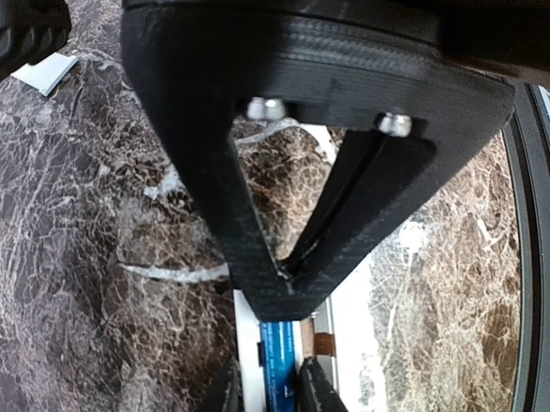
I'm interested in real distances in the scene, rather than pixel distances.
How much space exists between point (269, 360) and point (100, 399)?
0.07m

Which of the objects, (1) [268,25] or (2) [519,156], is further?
(2) [519,156]

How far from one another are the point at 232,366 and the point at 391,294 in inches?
2.66

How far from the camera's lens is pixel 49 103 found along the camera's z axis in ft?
0.42

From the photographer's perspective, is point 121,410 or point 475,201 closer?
point 121,410

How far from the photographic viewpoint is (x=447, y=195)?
13.4 centimetres

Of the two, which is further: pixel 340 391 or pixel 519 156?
pixel 519 156

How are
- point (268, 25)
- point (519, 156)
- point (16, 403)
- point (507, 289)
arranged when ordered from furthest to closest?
point (519, 156) → point (507, 289) → point (16, 403) → point (268, 25)

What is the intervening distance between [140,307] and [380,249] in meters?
0.10

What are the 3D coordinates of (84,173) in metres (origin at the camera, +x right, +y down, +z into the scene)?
(-0.081, -0.014, 0.120)

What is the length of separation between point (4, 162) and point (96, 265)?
7.8 cm

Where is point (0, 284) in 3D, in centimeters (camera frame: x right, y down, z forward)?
(-11.9, 3.5, 10.1)

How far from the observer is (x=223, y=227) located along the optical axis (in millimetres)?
59

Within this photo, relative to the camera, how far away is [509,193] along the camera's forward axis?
5.46 inches

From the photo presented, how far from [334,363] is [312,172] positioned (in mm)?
74

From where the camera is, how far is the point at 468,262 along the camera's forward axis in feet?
0.41

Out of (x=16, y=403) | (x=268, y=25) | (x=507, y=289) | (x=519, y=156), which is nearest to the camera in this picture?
(x=268, y=25)

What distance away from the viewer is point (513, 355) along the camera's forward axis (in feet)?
0.37

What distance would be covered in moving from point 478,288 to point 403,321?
0.138ft

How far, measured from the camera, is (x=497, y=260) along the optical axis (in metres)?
0.13

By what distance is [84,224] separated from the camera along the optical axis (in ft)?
0.37

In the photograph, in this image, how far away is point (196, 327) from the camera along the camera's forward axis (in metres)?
0.11

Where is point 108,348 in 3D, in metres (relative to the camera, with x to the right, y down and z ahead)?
(-0.062, 0.054, 0.101)
